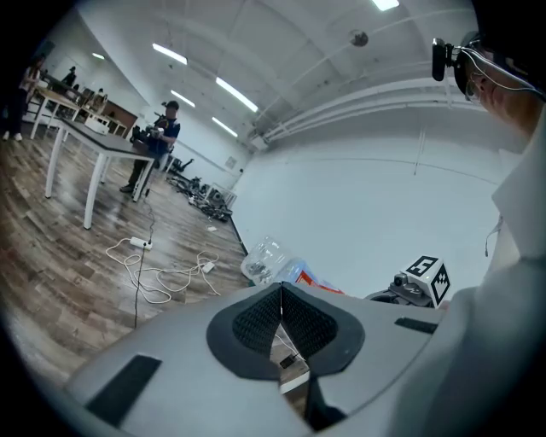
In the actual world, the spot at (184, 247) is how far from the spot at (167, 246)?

24.9 centimetres

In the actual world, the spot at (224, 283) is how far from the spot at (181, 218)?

161.2 centimetres

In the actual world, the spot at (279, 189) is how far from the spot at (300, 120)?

154.9 centimetres

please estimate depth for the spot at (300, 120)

232.8 centimetres

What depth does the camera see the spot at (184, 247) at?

153.1 centimetres

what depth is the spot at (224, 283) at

141.2 centimetres

